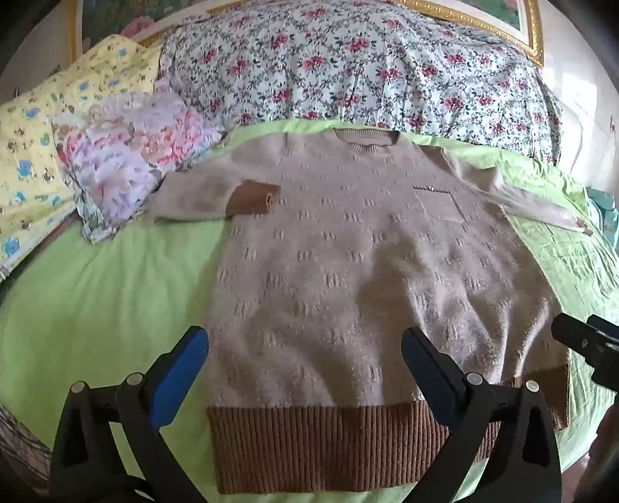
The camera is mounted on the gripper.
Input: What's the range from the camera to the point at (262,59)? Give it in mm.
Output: 440 mm.
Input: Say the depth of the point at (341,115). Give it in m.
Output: That's 0.475 m.
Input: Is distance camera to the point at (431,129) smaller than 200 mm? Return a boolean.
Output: false
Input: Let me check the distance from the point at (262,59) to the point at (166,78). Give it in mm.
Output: ~280 mm
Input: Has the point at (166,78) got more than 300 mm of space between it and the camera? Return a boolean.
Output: true
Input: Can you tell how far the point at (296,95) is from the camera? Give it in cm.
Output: It's 47.5 cm away.
